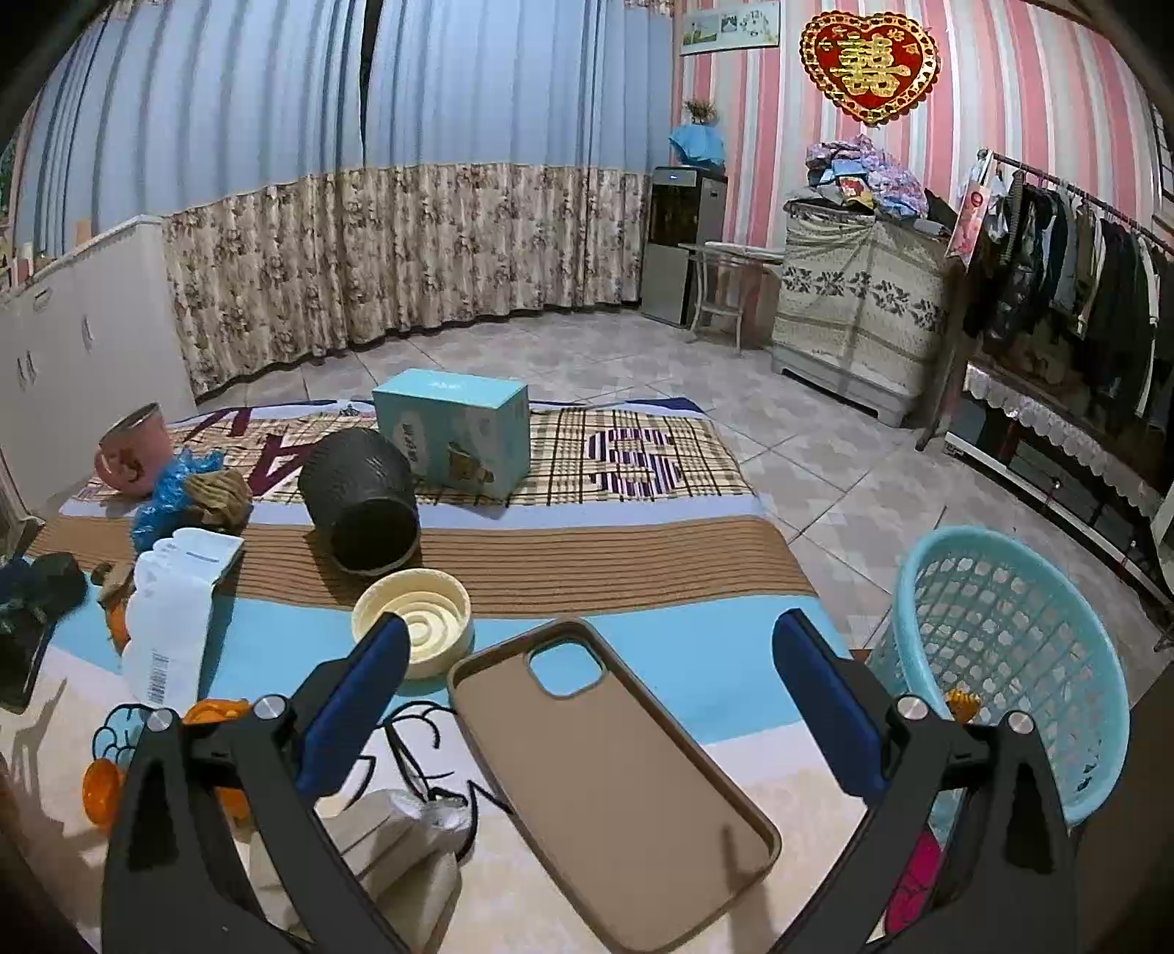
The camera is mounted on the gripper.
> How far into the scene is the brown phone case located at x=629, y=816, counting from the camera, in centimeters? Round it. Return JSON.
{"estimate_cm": 14}
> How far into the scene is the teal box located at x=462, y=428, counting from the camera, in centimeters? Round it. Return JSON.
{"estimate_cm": 29}
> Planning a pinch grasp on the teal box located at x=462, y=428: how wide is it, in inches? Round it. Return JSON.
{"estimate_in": 3}
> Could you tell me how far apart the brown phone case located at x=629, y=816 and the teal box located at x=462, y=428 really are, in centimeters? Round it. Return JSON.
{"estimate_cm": 24}
